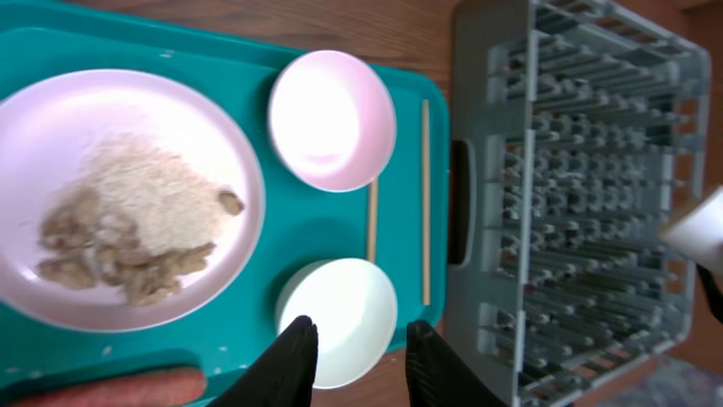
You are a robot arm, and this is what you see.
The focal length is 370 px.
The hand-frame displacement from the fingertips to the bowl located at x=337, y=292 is 2.5 cm left, 16.8 cm down and 22.1 cm forward.
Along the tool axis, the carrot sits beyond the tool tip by 11.9 cm.
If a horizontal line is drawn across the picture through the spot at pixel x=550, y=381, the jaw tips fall above it.
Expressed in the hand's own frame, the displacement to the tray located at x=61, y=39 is 20.6 cm left, 6.4 cm up and 20.2 cm forward.
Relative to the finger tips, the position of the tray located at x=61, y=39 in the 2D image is higher.
